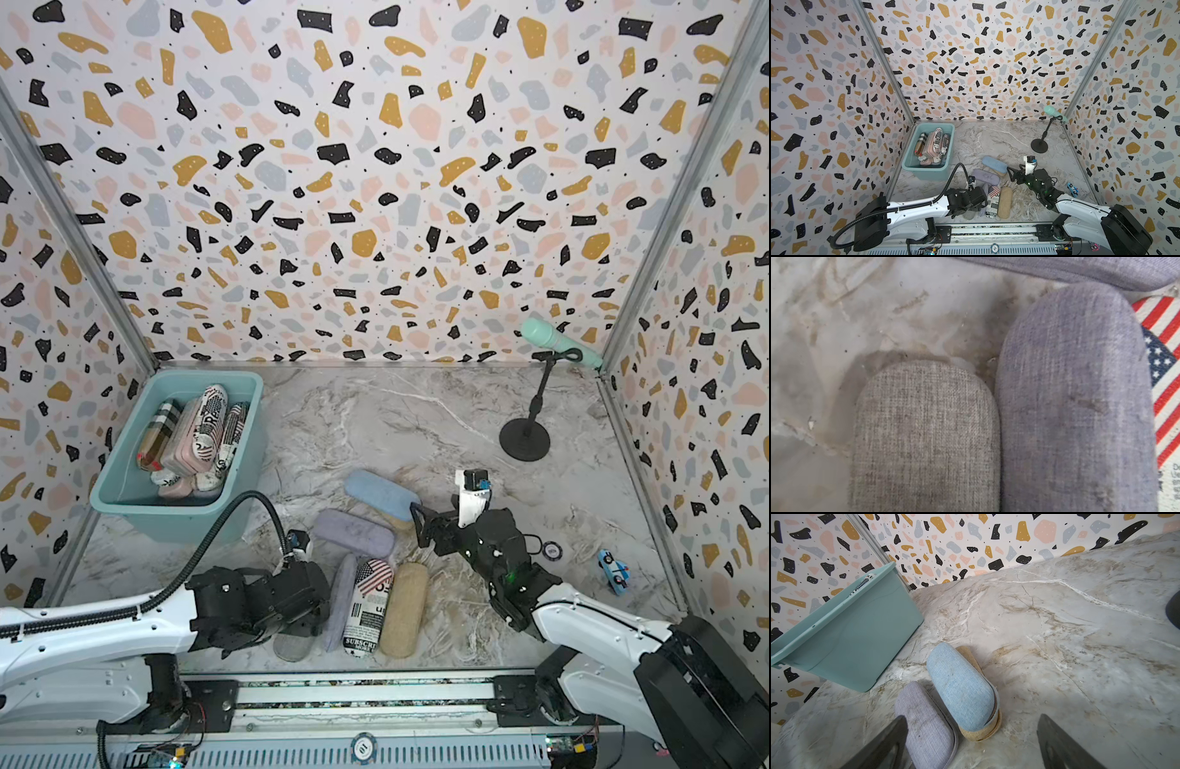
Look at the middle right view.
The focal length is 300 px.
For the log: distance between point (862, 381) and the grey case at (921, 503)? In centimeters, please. Around 6.2 centimeters.
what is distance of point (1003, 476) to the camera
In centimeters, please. It's 11.7 centimeters away.
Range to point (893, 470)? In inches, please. It's roughly 4.0 inches from the lens.
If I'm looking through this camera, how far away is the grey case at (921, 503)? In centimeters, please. Approximately 10.0 centimeters.
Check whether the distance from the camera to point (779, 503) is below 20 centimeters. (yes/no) yes
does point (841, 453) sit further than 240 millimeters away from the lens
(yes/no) no
